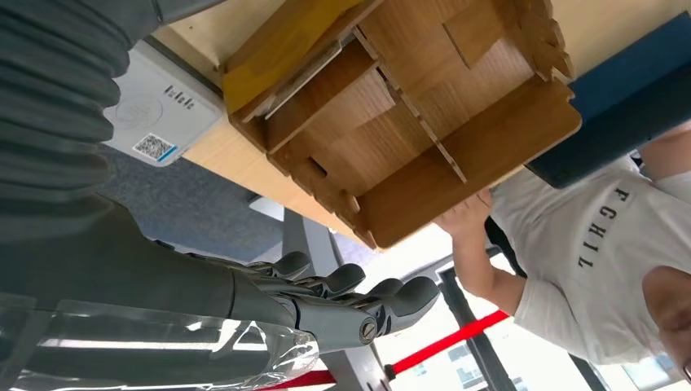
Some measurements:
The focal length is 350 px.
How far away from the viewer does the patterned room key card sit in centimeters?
Not found
Report the point-to-point distance between the grey-white card reader at (154, 123) and the surface at (434, 109). Use centimeters.
22.4
What's the extra depth of the surface at (393, 146) beyond the surface at (186, 128) in centimeters?
4.2
Hey, which is nearer the camera, the surface at (128, 109) or the surface at (403, 201)?
surface at (128, 109)
